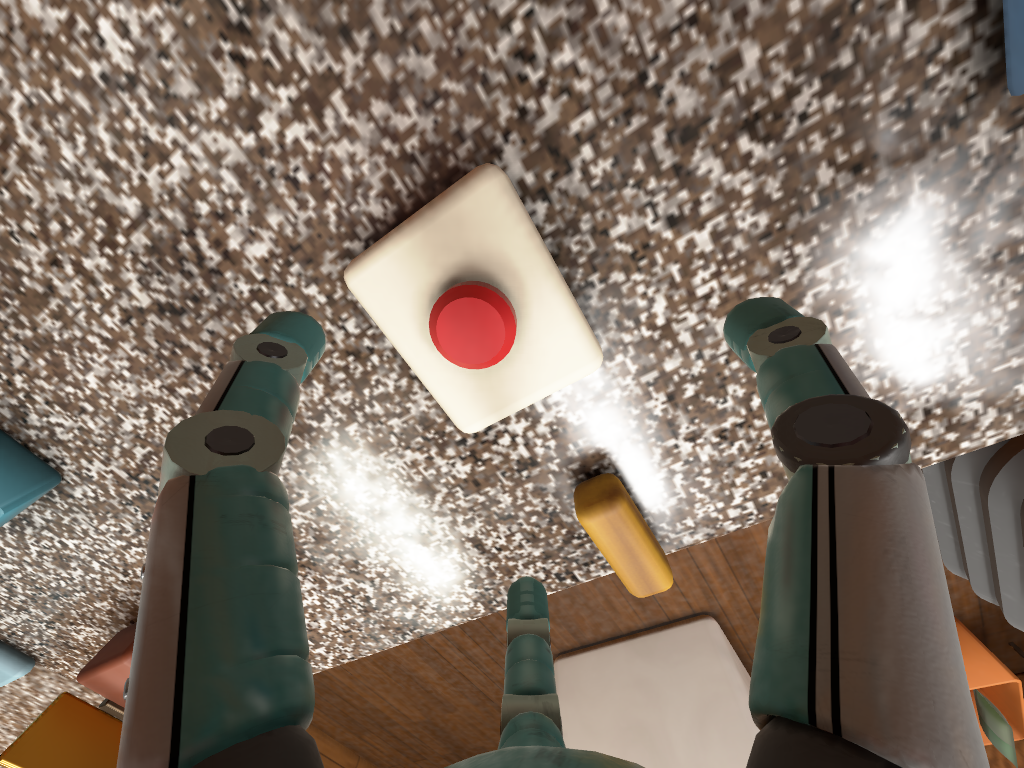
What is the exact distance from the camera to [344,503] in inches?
11.65

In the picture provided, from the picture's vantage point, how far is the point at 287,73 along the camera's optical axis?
0.580 feet

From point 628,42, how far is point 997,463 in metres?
0.644

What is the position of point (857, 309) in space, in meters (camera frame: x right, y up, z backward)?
(0.195, 0.042, -0.207)

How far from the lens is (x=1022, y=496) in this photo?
0.421 m

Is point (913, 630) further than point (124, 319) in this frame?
No

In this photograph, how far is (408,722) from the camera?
7.741 ft

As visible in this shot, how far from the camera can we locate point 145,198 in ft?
0.673

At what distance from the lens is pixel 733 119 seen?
174 millimetres

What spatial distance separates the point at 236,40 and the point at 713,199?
242 millimetres

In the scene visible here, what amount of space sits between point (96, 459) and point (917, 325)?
57.3 cm

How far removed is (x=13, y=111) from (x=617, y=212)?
318 millimetres

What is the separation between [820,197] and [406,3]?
0.710ft

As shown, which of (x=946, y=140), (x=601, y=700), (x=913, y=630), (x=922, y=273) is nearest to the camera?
(x=913, y=630)

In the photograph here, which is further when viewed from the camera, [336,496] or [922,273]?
[336,496]

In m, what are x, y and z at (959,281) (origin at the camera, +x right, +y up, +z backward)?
(0.241, 0.055, -0.198)

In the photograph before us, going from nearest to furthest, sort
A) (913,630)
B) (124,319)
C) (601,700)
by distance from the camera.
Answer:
(913,630) < (124,319) < (601,700)

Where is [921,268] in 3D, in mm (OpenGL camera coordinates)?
(218, 62, -196)

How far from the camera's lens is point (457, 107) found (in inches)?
7.02

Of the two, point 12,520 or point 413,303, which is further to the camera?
point 12,520

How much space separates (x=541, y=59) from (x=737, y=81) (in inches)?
3.54

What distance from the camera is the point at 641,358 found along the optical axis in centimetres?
22.8

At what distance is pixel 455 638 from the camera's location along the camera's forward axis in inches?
76.22
